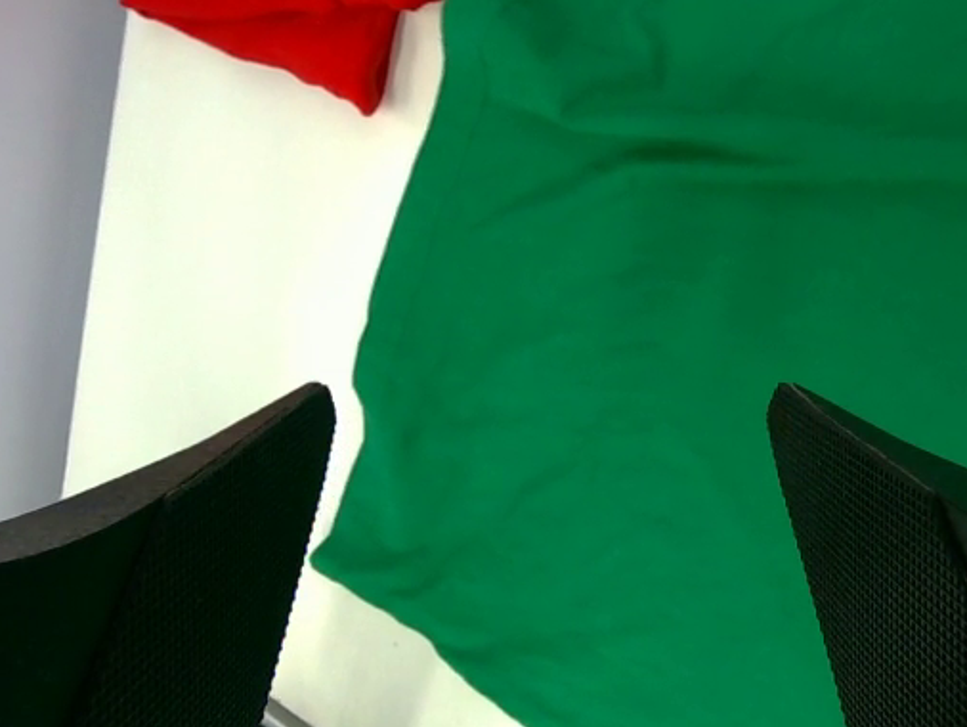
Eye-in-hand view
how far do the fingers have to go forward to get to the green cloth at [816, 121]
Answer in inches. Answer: 6.4
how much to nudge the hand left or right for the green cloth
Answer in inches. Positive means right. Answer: 4.0
